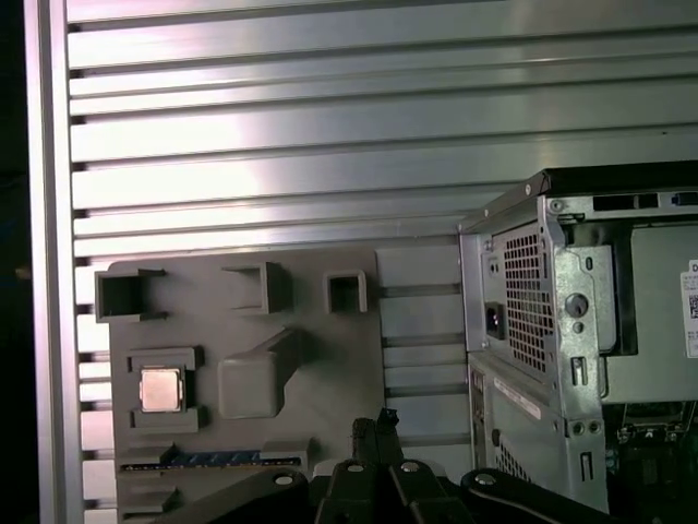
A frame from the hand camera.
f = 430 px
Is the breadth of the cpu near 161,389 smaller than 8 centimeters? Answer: Yes
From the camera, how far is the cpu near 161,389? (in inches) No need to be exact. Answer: 13 inches
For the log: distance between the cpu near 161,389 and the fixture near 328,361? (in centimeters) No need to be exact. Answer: 13 centimeters
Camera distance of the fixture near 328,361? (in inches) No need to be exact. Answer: 14 inches
